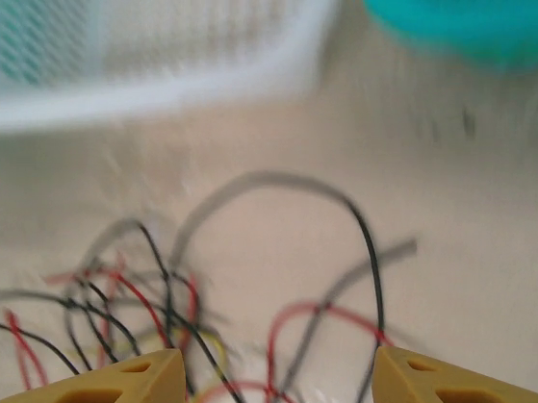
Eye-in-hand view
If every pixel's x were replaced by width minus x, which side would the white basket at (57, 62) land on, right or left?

right

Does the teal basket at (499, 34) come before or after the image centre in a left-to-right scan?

after

